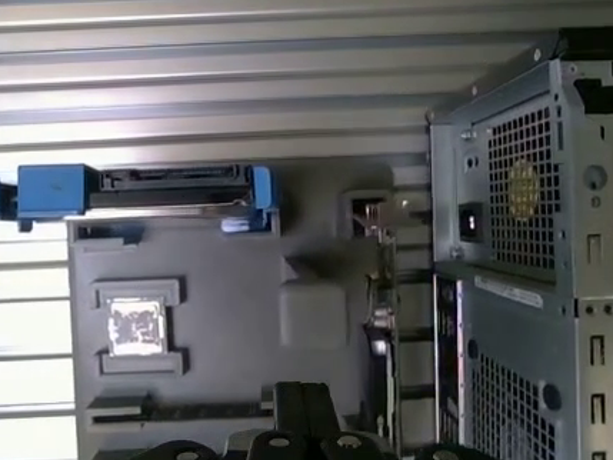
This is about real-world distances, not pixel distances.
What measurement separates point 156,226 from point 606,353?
25.8 centimetres

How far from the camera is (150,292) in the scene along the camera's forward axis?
13.98 inches

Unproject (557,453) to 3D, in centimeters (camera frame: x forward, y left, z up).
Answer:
(23.3, -10.0, -9.0)

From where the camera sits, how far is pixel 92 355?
0.358 m

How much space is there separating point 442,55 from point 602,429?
0.838 feet

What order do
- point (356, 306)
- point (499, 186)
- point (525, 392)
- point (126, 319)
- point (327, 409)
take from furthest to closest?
1. point (356, 306)
2. point (126, 319)
3. point (499, 186)
4. point (525, 392)
5. point (327, 409)

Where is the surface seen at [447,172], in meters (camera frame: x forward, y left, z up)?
(0.375, -0.091, 0.038)

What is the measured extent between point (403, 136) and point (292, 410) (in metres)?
0.278

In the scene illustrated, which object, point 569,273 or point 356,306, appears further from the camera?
point 356,306

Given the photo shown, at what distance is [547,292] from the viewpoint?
238 millimetres

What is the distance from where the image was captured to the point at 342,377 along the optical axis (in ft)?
1.231

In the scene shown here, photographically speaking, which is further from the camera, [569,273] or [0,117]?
[0,117]

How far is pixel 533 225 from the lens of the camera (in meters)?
0.280

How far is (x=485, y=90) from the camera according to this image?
28.7 cm

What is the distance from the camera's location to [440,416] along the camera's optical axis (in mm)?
372

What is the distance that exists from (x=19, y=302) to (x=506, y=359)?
30.1cm

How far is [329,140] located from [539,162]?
0.149m

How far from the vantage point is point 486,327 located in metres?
0.297

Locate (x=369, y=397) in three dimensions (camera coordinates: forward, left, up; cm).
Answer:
(31.1, -3.4, -9.2)

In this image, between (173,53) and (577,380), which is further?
(173,53)

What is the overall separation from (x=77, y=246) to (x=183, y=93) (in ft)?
0.405

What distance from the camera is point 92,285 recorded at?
35.3cm

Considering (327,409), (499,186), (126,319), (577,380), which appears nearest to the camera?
(327,409)
